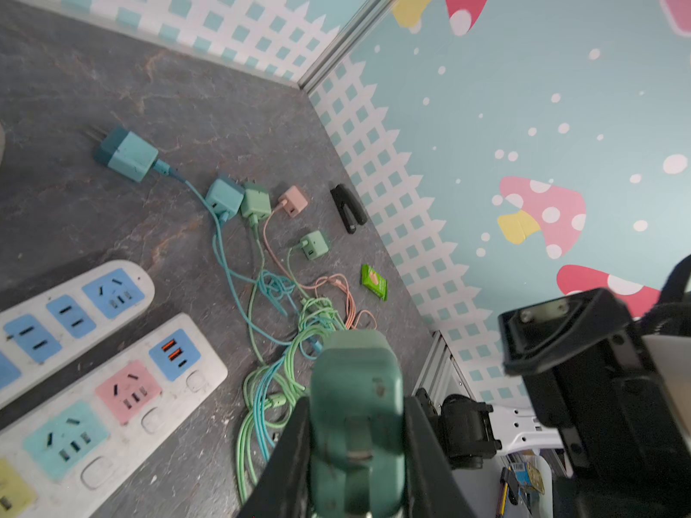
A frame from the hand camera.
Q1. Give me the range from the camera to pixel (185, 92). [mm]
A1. 446 mm

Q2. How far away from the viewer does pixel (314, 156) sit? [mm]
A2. 656 mm

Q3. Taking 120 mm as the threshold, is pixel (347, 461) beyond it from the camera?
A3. no

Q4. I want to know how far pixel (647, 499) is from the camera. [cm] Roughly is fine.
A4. 15 cm

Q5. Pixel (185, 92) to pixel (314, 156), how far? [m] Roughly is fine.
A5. 0.27 m

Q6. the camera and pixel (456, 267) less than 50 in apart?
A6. yes

